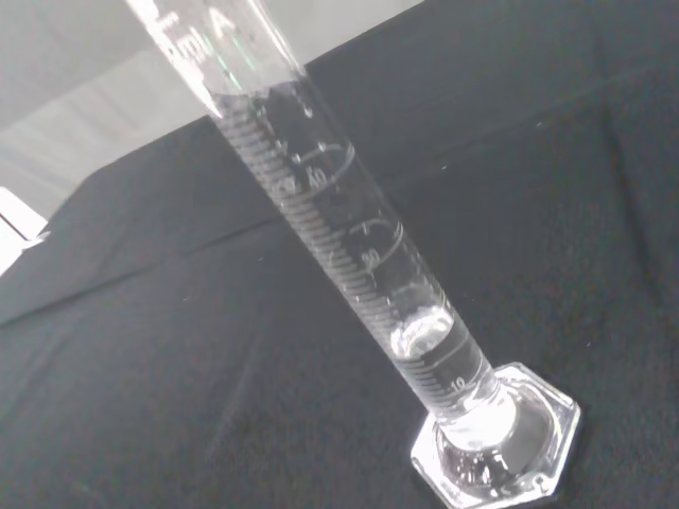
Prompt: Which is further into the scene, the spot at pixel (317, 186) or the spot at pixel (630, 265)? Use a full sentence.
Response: Ranking the spot at pixel (317, 186) and the spot at pixel (630, 265) by depth, the farther comes out as the spot at pixel (630, 265).

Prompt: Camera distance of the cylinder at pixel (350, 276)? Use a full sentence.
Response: The distance between the lens and the cylinder at pixel (350, 276) is 18.2 centimetres.

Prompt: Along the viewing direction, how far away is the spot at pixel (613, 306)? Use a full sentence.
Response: The z-distance from the camera to the spot at pixel (613, 306) is 25.5 centimetres.

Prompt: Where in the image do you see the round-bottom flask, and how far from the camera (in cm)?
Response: I'd need a view that shows the round-bottom flask, and this one doesn't.

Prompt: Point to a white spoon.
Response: I can't answer that: there isn't a white spoon in the photo.

